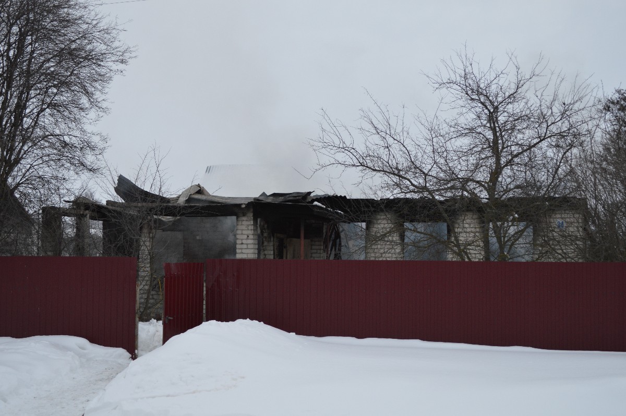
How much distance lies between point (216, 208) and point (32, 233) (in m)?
4.98

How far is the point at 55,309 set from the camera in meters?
9.24

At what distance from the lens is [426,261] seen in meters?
9.27

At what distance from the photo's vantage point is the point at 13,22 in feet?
36.3

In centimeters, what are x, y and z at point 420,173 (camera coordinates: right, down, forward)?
(258, -83, 1183)

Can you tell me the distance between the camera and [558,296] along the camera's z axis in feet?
29.8

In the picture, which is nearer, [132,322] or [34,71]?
[132,322]

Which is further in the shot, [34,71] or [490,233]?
[490,233]

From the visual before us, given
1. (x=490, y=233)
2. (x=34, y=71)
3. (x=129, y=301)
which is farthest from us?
(x=490, y=233)

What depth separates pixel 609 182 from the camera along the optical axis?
12.0 m

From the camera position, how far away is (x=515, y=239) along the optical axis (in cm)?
1157

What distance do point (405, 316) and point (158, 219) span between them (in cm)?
795

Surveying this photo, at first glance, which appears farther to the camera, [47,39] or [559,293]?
[47,39]

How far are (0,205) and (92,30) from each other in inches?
192

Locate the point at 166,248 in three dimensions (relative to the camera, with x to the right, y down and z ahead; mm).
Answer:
(-4476, 1232, 15070)

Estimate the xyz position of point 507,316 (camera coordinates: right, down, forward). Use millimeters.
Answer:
(3592, 2011, 9141)

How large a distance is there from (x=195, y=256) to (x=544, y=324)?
9960 millimetres

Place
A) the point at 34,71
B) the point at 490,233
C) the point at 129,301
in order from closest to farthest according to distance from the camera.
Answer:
the point at 129,301
the point at 34,71
the point at 490,233

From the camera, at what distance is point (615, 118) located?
59.7 feet

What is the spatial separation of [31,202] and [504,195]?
11.3m

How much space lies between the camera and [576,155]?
1302 centimetres

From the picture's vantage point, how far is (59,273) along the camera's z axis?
364 inches

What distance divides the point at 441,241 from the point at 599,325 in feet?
12.2
